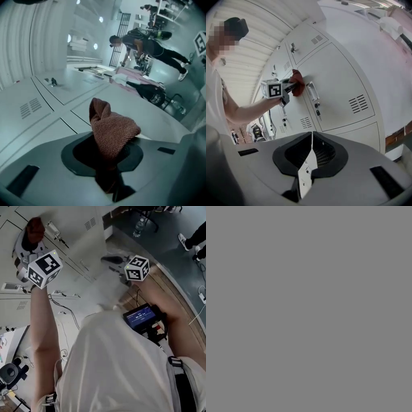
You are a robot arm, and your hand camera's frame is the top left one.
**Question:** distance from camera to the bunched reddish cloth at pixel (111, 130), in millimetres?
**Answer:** It's about 67 millimetres away.

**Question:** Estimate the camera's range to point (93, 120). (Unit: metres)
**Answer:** I'd say 0.095 metres.

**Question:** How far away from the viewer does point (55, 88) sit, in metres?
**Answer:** Depth: 0.192 metres.

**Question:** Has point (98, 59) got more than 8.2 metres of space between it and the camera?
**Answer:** No.

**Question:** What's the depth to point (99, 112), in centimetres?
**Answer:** Approximately 9.6 centimetres.

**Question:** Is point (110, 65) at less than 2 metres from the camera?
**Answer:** No.

